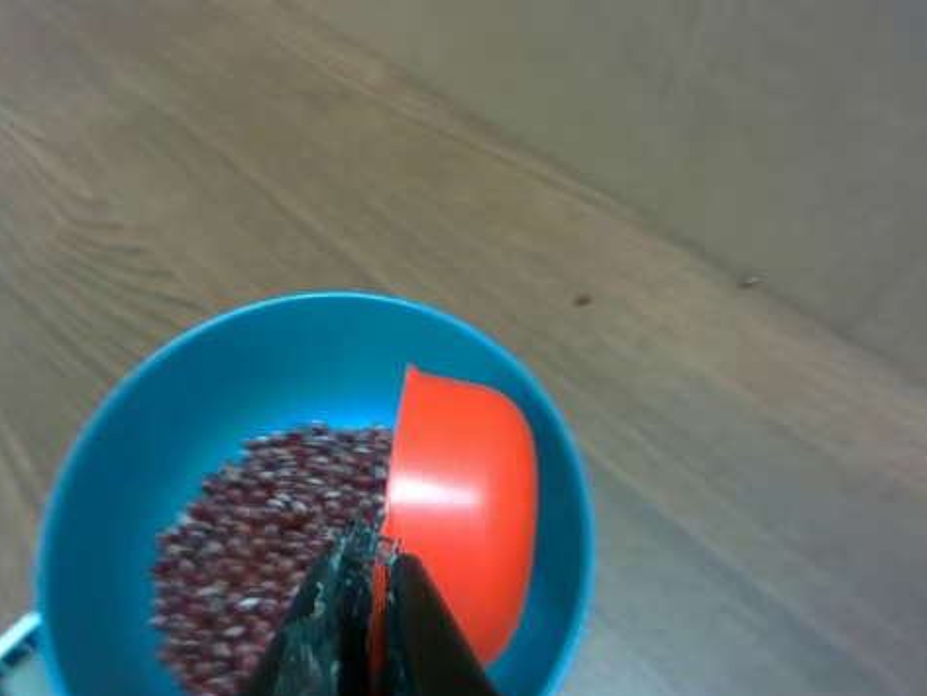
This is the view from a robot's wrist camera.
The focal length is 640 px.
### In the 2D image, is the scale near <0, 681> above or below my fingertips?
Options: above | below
below

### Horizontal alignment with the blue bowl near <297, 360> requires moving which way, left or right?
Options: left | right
left

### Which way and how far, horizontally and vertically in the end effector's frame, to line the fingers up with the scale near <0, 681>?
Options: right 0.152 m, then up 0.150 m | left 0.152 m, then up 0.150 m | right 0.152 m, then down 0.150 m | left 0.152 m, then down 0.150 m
left 0.152 m, then down 0.150 m

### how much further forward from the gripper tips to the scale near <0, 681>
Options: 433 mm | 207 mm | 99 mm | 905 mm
99 mm

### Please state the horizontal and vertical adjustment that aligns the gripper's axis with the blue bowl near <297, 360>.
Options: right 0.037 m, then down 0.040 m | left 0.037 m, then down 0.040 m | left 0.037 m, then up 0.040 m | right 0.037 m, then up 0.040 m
left 0.037 m, then down 0.040 m

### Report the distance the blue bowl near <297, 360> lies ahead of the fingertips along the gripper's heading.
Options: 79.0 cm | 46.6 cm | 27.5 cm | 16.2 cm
16.2 cm

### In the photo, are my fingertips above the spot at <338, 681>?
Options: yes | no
yes

